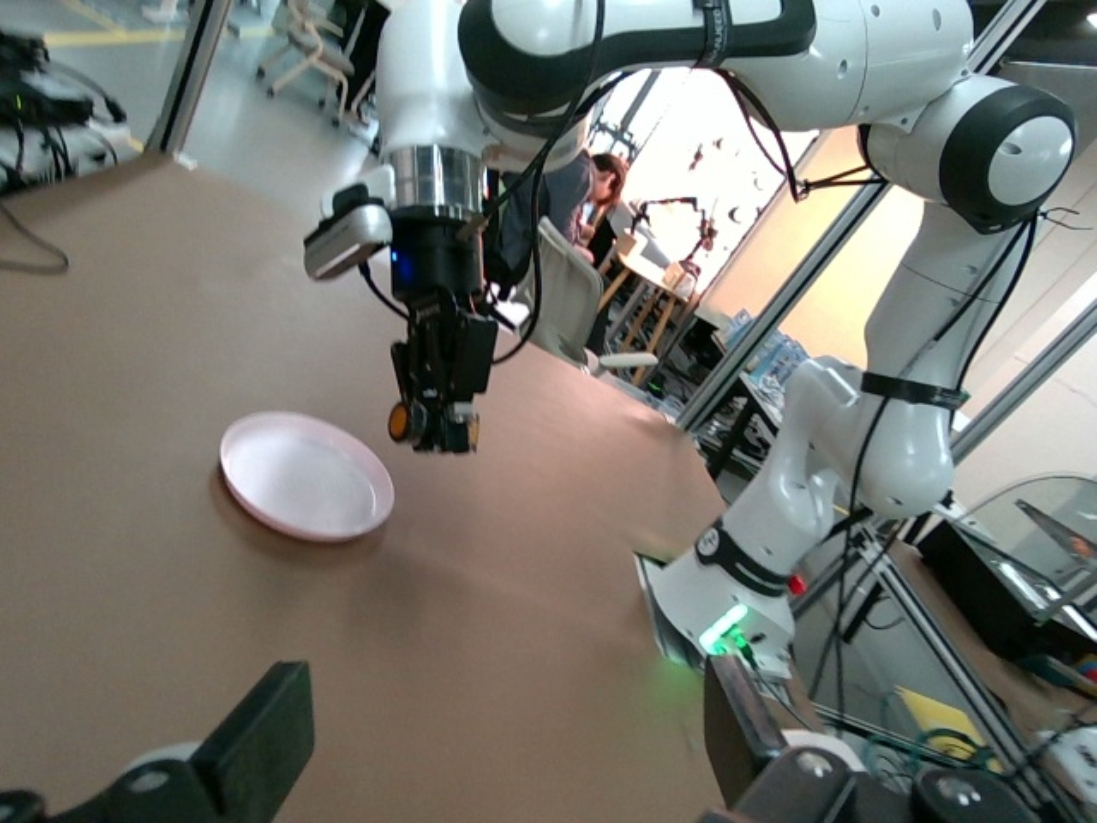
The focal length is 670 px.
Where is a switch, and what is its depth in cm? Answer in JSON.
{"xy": [400, 419], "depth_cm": 57.2}
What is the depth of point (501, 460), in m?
1.00
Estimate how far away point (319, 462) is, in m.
0.75
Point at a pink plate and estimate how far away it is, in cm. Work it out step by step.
Pixel: (305, 477)
Edge pixels: (224, 437), (386, 519)
Size in the image = √((386 - 224)² + (519 - 437)²) = 182 px
Actual size ≈ 18.7 cm
Depth = focal length · actual size / size in the image = 670 · 18.7 / 182 = 68.8 cm
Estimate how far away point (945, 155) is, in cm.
55.7
